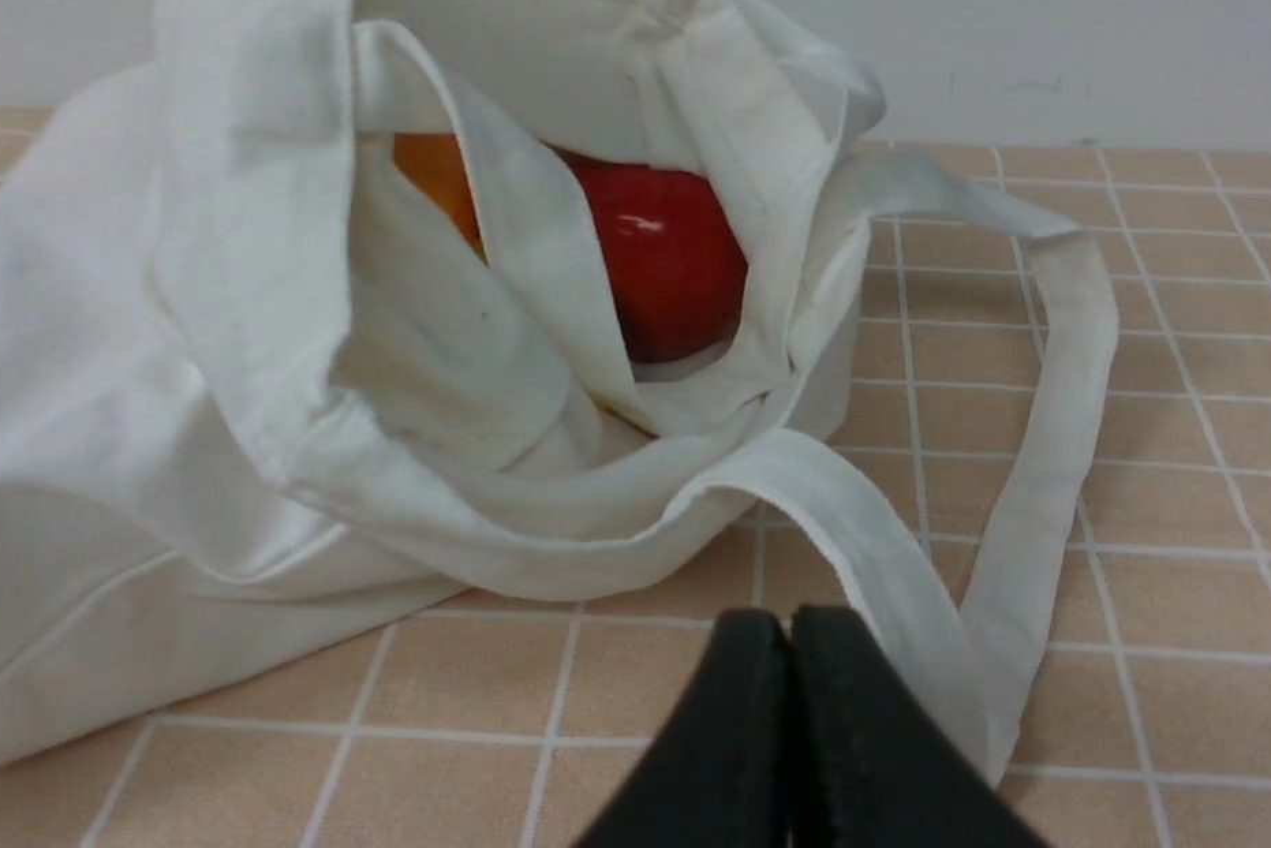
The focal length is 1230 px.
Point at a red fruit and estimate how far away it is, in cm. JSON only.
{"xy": [666, 256], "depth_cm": 38.8}
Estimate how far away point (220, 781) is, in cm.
29.3
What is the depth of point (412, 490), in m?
0.247
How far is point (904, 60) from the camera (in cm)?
58.8
